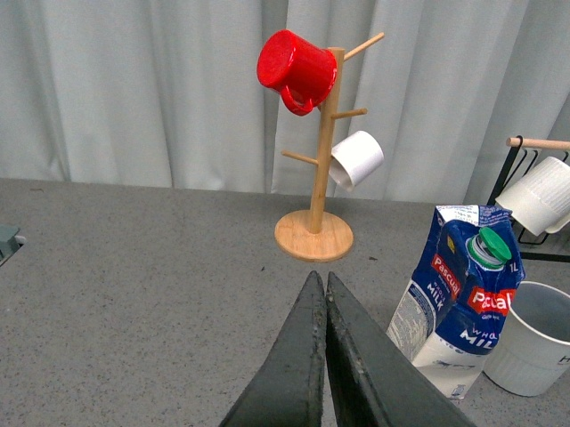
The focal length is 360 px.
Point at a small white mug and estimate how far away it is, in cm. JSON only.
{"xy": [357, 156], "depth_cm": 50.7}
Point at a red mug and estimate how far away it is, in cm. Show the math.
Position in the image: (296, 68)
Edge pixels: (259, 56), (329, 91)
Apparent size = √((329 - 259)² + (91 - 56)²) = 78 px
Real size ≈ 9.2 cm
Distance = focal length × real size / apparent size = 360 × 9.2 / 78 = 42.5 cm
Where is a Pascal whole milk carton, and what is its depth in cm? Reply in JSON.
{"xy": [446, 325], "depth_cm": 29.4}
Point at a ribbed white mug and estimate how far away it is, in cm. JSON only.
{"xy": [529, 358], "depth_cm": 34.6}
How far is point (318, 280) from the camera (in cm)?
9.5
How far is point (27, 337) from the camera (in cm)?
40.1
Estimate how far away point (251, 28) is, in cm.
55.1
